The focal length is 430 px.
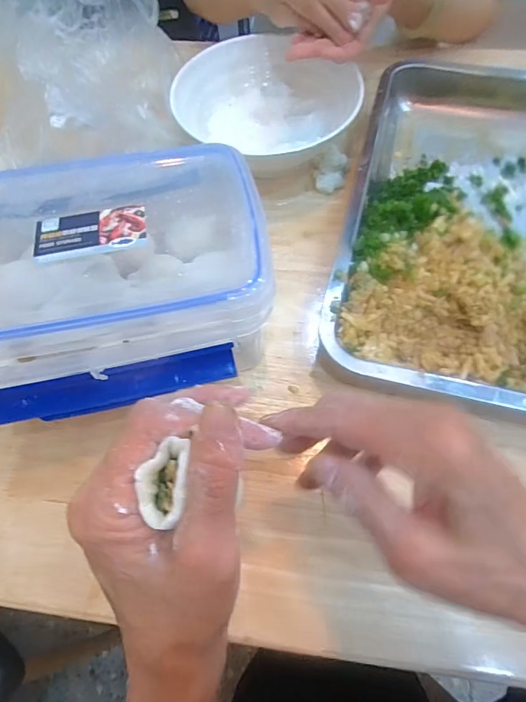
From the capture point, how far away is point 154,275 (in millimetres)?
385

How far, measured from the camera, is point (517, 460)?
1.055 ft

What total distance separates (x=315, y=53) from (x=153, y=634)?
43.9 cm

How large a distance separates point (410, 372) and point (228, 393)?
14.8cm

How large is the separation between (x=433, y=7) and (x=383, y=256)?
0.335 metres

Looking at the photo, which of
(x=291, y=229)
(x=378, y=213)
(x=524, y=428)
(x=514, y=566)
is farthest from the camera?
(x=291, y=229)

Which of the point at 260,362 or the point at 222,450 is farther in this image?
the point at 260,362

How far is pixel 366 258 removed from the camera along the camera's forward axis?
358 millimetres

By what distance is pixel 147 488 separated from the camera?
18.0cm

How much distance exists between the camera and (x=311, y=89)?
46.4 centimetres

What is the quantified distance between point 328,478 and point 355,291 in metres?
0.183

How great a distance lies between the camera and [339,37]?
14.98 inches

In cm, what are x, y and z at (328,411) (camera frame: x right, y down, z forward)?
(3.1, 2.9, 20.5)

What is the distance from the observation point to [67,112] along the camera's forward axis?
13.80 inches

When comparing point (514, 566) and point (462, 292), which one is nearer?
point (514, 566)

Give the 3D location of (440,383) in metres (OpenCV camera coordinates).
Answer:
(0.125, 0.023, 0.305)

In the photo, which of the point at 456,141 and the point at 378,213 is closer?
the point at 378,213

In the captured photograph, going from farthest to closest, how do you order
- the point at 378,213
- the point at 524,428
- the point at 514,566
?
the point at 378,213 > the point at 524,428 > the point at 514,566

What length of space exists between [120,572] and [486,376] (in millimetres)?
276

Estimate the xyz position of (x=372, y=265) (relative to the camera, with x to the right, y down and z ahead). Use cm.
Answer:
(9.0, -7.0, 35.5)

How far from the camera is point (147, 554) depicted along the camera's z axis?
17.6 cm

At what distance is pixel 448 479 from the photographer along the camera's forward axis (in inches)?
6.77

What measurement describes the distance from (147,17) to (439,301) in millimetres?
343
